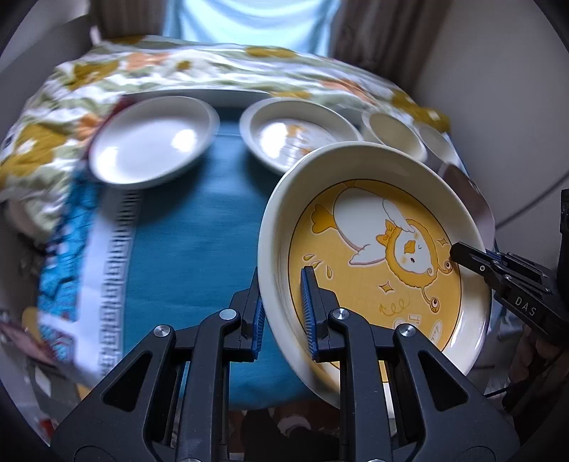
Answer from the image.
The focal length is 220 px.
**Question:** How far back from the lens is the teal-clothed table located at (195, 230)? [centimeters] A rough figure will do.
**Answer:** 21 cm

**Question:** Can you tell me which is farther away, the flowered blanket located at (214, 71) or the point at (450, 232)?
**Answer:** the flowered blanket located at (214, 71)

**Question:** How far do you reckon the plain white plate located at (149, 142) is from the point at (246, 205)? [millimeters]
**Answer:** 183 mm

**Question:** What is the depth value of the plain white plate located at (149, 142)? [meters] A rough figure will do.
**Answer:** 0.26 m

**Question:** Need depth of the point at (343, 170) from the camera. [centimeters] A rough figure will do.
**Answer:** 16 cm

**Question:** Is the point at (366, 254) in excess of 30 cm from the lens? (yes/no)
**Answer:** no

